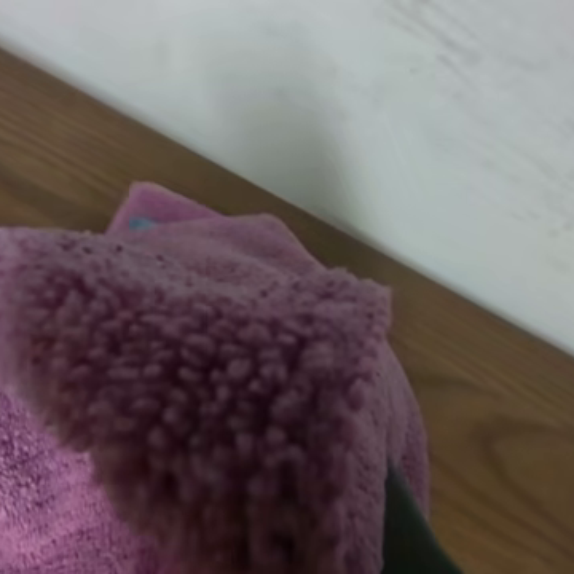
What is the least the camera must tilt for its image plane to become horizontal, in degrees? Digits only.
30
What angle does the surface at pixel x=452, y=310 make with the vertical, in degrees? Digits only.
90
